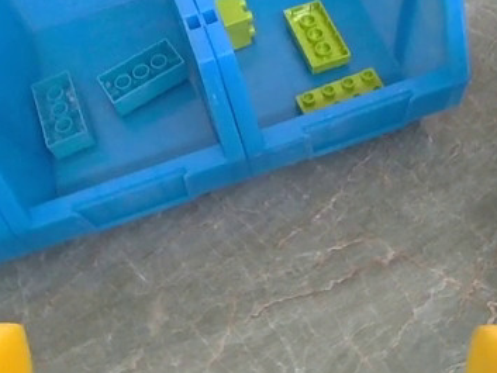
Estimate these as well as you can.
An arm moving in from the image's right side grabs the first object it reaches horizontally. Which is it, the blue brick at 141,79 or the lime green lego at 317,37?

the lime green lego

Would shifting the gripper slightly leftward, as seen by the camera, bring it nearer to the blue brick at 141,79?

yes

